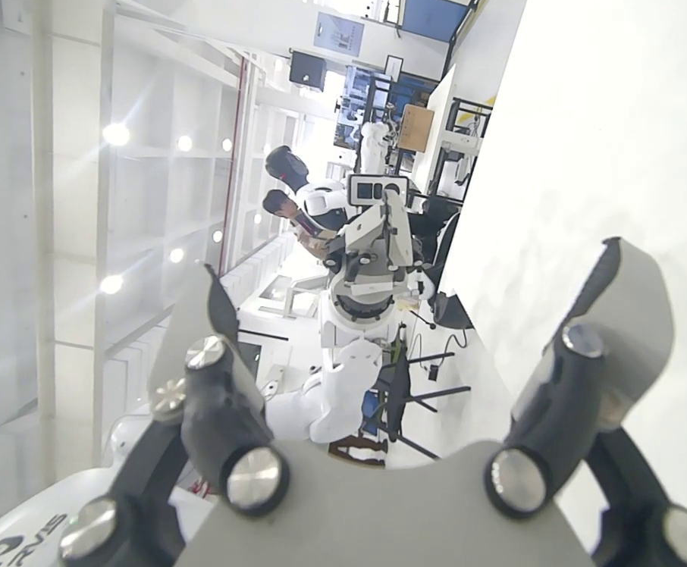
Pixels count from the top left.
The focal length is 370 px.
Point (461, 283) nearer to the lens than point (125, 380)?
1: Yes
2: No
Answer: 1
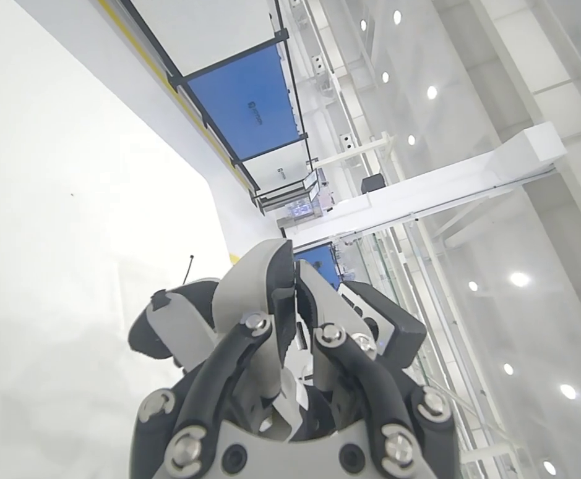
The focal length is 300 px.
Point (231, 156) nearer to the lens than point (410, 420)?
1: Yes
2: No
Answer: 2
